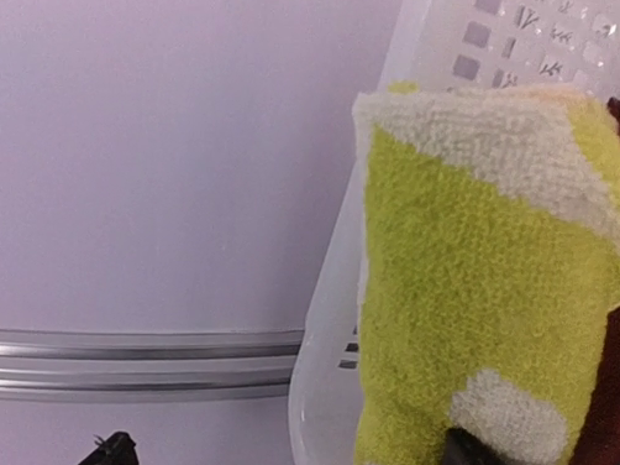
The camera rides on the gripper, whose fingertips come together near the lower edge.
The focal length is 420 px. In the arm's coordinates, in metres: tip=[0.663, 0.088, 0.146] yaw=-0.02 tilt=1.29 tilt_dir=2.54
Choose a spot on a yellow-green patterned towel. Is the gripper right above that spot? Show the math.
Yellow-green patterned towel: at (518, 225)
Where the gripper would land: (366, 446)
Offset right in the image ≈ 0.047 m
Offset up in the image ≈ 0.051 m
Image right, in the arm's axes = (cos(yaw), sin(yaw)) = (cos(-0.02), sin(-0.02)) = (1.000, -0.020)
Image up, in the arm's axes = (-sin(yaw), cos(yaw)) = (0.020, 1.000)
Move = offset right * image right + offset up * image up = 0.047 * (1.000, -0.020) + 0.051 * (0.020, 1.000) = (0.048, 0.050) m
Goal = tip + move = (0.663, 0.088) + (0.048, 0.050) = (0.711, 0.138) m
Distance to move = sqrt(0.048^2 + 0.050^2) = 0.069 m
Lined up (within 0.02 m)? 0.069 >= 0.02, so no
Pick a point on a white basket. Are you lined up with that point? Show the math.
White basket: at (495, 21)
Where the gripper would land: (366, 446)
Offset right in the image ≈ 0.026 m
Offset up in the image ≈ 0.116 m
Image right, in the arm's axes = (cos(yaw), sin(yaw)) = (cos(-0.02), sin(-0.02)) = (1.000, -0.020)
Image up, in the arm's axes = (-sin(yaw), cos(yaw)) = (0.020, 1.000)
Move = offset right * image right + offset up * image up = 0.026 * (1.000, -0.020) + 0.116 * (0.020, 1.000) = (0.028, 0.115) m
Goal = tip + move = (0.663, 0.088) + (0.028, 0.115) = (0.691, 0.203) m
Distance to move = sqrt(0.028^2 + 0.115^2) = 0.118 m
Lined up (within 0.02 m)? 0.118 >= 0.02, so no
